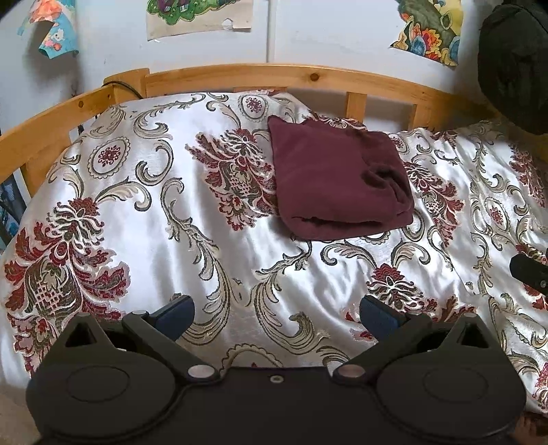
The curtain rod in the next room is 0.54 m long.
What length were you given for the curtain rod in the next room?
0.54 m
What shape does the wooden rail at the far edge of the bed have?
It is curved, bending around the far side of the bed.
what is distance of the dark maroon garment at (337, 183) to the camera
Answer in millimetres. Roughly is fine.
approx. 331 millimeters
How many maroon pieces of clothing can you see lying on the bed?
One
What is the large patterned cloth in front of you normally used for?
Covering a bed
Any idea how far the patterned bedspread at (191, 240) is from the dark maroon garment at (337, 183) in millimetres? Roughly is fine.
approx. 199 millimeters
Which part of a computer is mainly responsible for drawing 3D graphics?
The graphics processor (GPU)
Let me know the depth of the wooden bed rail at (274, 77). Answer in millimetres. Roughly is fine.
approx. 473 millimeters
